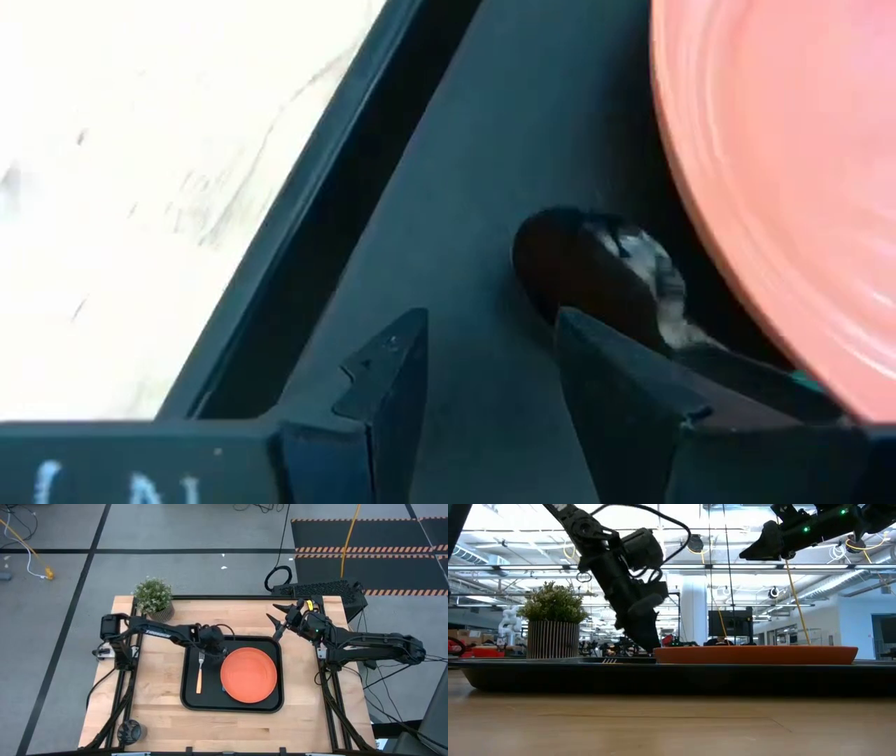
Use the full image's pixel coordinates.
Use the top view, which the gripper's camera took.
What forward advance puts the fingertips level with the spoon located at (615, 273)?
roughly 0.012 m
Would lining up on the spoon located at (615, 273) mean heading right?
yep
